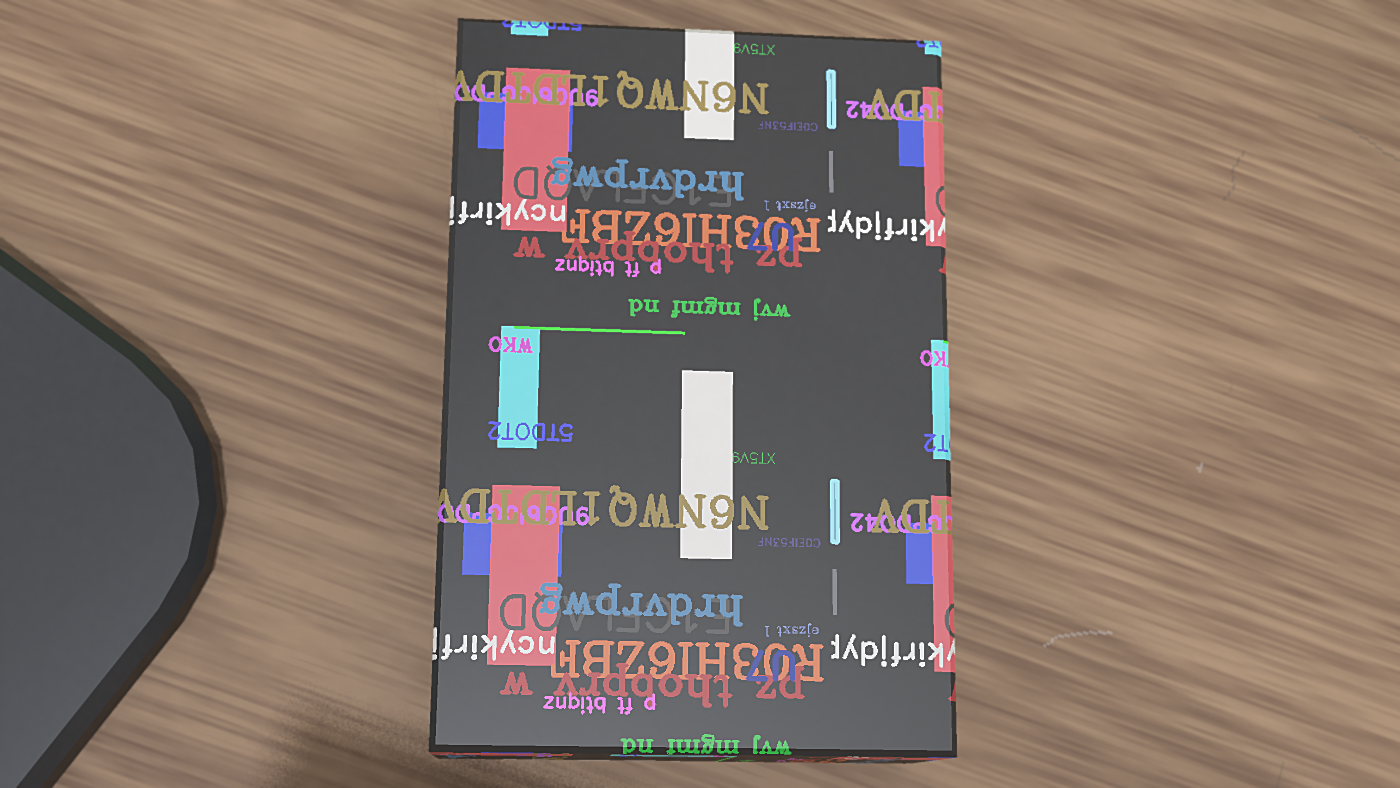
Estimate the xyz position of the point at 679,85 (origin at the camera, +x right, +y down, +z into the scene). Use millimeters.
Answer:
(-3, -40, 242)

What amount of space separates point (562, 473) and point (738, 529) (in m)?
0.023

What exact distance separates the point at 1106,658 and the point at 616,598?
7.7 centimetres

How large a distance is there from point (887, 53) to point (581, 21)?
0.052 metres

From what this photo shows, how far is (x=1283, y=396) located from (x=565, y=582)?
0.114m

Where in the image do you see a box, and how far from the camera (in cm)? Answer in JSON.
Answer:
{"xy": [694, 400], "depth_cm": 23.3}

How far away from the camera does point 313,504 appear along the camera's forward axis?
25.5 centimetres

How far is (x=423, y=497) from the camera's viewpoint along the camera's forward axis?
0.841 ft

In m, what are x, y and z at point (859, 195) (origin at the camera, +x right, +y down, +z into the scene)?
(0.021, -0.026, 0.241)

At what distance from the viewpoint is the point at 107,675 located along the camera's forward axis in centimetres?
23.7

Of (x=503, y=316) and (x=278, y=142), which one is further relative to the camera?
(x=278, y=142)

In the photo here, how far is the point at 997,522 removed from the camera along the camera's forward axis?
0.865 ft

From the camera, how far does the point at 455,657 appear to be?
22.3cm

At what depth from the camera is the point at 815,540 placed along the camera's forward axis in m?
0.230

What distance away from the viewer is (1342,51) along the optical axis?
28.6 centimetres

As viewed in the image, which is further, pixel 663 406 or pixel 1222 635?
pixel 1222 635

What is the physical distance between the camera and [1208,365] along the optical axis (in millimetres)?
272
